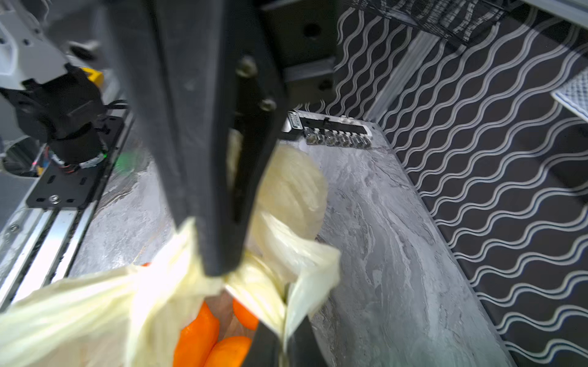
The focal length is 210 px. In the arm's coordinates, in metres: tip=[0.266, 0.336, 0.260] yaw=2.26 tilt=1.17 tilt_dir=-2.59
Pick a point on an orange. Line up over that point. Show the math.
Orange: pixel (229, 352)
Spot straight below the gripper: (286, 296)
Offset right in the image ≈ -0.002 m
Offset up in the image ≈ -0.015 m
Image right, in the arm's axes = (cos(yaw), sin(yaw)) = (cos(2.26), sin(2.26)) = (-0.636, 0.772)
Image up, in the arm's axes = (-sin(yaw), cos(yaw)) = (-0.772, -0.636)
Move = offset right * image right + offset up * image up = -0.002 * (-0.636, 0.772) + (-0.015) * (-0.772, -0.636) = (0.013, 0.008) m
Goal = tip + move = (0.266, 0.336) + (0.013, 0.008) = (0.279, 0.344) m
Distance to move = sqrt(0.013^2 + 0.008^2) = 0.015 m
Lined up to begin with (within 0.02 m)? 0.015 < 0.02, so yes
